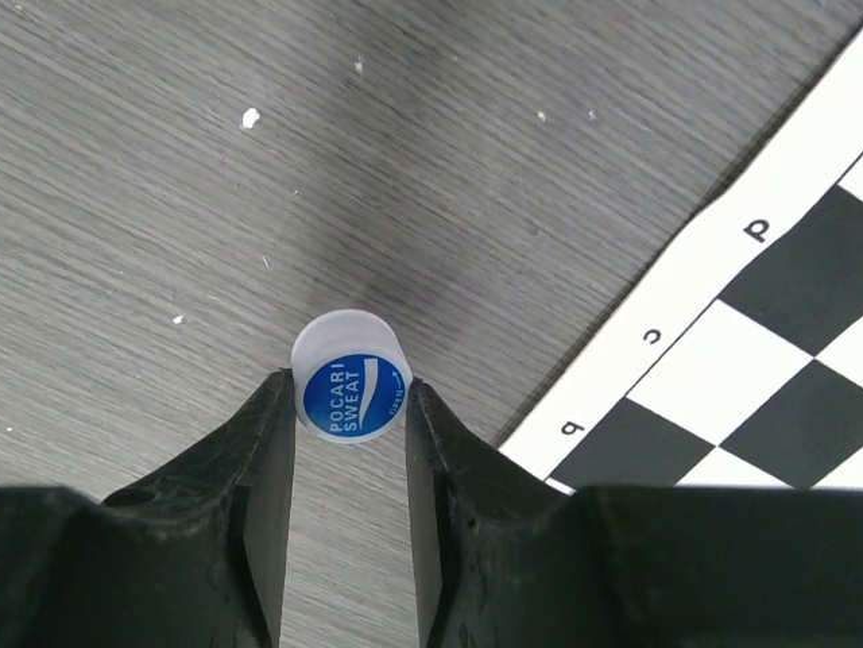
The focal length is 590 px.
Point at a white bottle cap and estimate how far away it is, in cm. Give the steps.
Position in the image: (351, 394)
Edges: (346, 309), (358, 442)
Size in the image = √((358 − 346)² + (442 − 309)²) = 134 px
True size ≈ 3.3 cm
Distance = focal length × true size ÷ size in the image = 590 × 3.3 ÷ 134 = 14.5 cm
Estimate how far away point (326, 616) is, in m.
0.232
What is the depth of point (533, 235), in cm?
15.3
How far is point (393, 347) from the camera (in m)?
0.138
